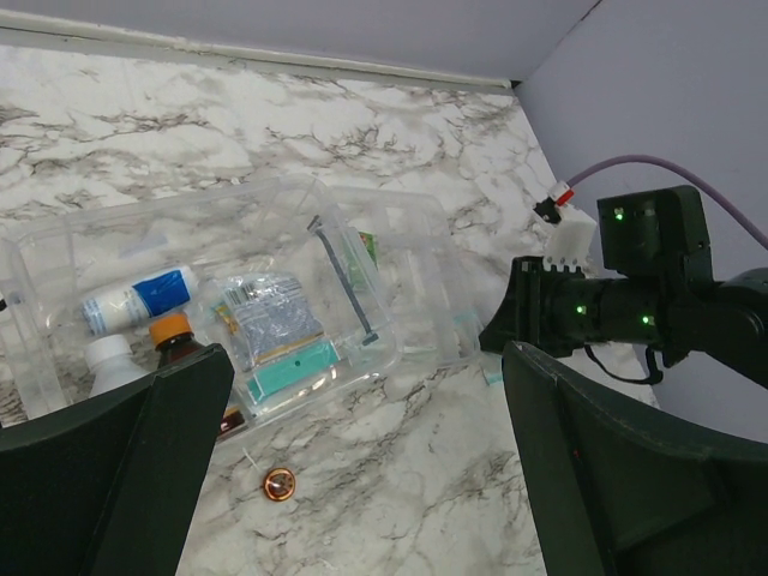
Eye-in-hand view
Q: Should someone who says the medicine kit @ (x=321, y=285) appears right of the gripper in the wrist camera view be corrected?
A: yes
Q: Should I tell a person facing the camera to turn to their left from the orange cap @ (x=174, y=324) to find the medicine kit?
A: yes
